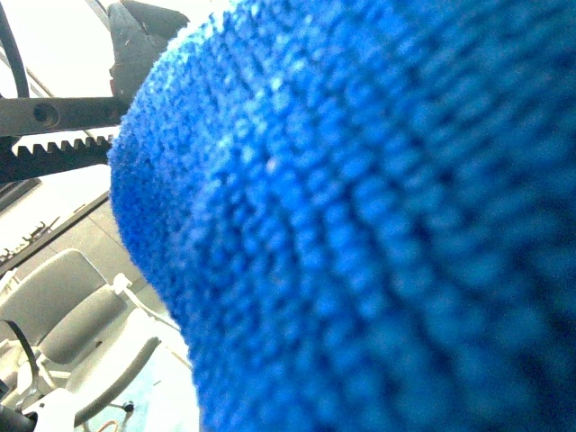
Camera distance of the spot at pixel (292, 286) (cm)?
~5.7 cm
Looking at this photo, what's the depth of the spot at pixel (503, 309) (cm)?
~4.5 cm
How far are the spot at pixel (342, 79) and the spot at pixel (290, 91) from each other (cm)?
~1.0 cm
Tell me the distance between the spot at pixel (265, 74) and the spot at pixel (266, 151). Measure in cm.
~1.7 cm
